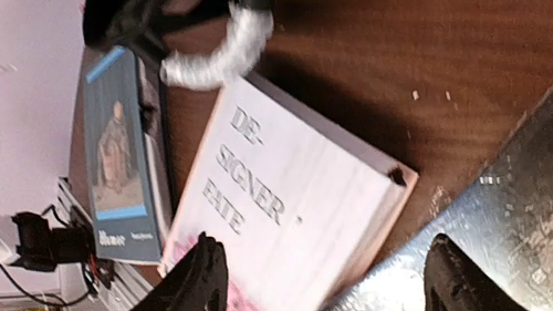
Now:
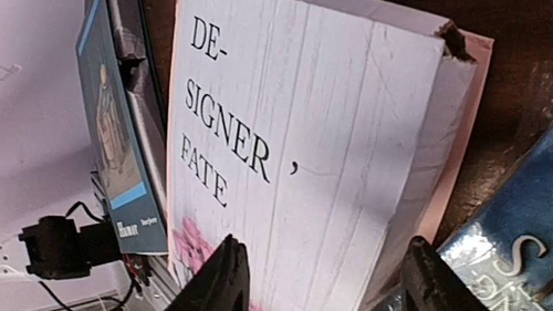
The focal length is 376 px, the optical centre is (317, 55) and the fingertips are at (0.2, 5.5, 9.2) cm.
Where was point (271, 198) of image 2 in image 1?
[278, 235]
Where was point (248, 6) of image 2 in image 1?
[286, 122]
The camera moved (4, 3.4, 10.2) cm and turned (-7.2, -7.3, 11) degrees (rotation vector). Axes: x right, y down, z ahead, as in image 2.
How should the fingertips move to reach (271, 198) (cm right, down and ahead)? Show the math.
In image 1: (278, 235)
Lens distortion: noticeable, but triangulation still works here
With the camera's turn undone = (278, 235) rotated by (7.2, 7.3, -11) degrees = (355, 180)
Parallax in x = 355 - 271 = 84 px
Pixels from centre = 355 - 317 = 38 px
Depth = (focal length * move right - pixels from centre * move ahead) / parallax = (376 * 4 - 38 * 10.2) / 84 = (1504 - 387.6) / 84 = 1116.4 / 84 = 13.3 cm
Right of the camera: about -1.7 cm
Down from the camera: about 5.3 cm
Offset = (right, down, depth) - fingertips = (-1.7, 5.3, 13.3) - (0.2, 5.5, 9.2) = (-1.9, -0.2, 4.1) cm
Between the fingers? no
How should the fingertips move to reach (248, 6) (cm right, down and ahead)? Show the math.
In image 1: (286, 122)
Lens distortion: small
With the camera's turn undone = (286, 122) rotated by (7.2, 7.3, -11) degrees = (343, 74)
Parallax in x = 343 - 248 = 95 px
Pixels from centre = 343 - 317 = 26 px
Depth = (focal length * move right - pixels from centre * move ahead) / parallax = (376 * 4 - 26 * 10.2) / 95 = (1504 - 265.2) / 95 = 1238.8 / 95 = 13.0 cm
Right of the camera = (x - centre x) * depth / focal length = (248 - 317) * 13.0 / 376 = -2.4 cm
Down from the camera = (y - centre y) * depth / focal length = (6 - 55) * 13.0 / 376 = -1.7 cm
Offset = (right, down, depth) - fingertips = (-2.4, -1.7, 13.0) - (0.2, 5.5, 9.2) = (-2.6, -7.2, 3.8) cm
Between the fingers? no
